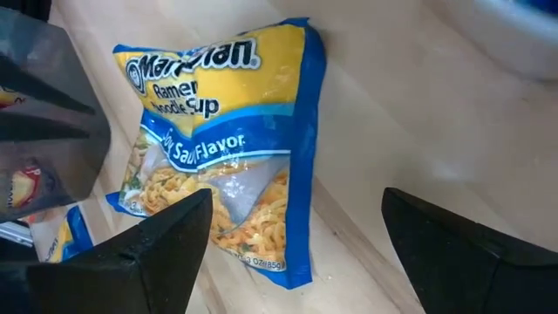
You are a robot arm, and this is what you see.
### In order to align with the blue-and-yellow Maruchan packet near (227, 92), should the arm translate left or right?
left

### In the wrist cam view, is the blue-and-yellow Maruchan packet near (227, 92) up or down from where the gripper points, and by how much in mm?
up: 37 millimetres

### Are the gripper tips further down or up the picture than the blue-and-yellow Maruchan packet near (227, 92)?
down

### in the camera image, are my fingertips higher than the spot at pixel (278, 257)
yes

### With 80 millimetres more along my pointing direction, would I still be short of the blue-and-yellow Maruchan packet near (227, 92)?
no

